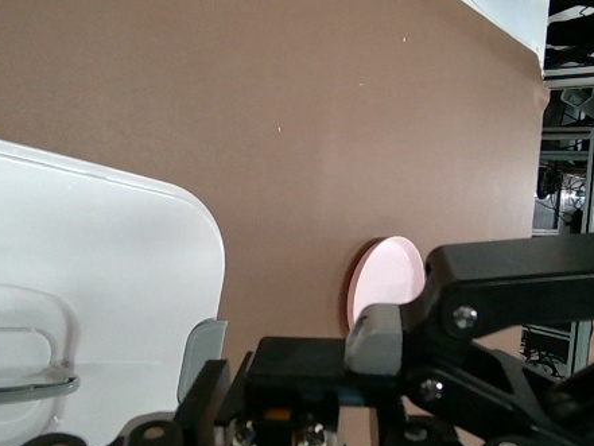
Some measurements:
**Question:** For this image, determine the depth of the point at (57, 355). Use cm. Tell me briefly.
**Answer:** Along the camera's viewing axis, the point at (57, 355) is 30.0 cm out.

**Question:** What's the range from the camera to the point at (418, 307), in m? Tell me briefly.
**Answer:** Along the camera's viewing axis, the point at (418, 307) is 0.135 m out.

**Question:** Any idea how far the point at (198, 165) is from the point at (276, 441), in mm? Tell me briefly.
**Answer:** The 3D distance between the point at (198, 165) and the point at (276, 441) comes to 441 mm.

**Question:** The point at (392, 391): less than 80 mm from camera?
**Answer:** no

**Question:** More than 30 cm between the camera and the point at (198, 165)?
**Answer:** yes

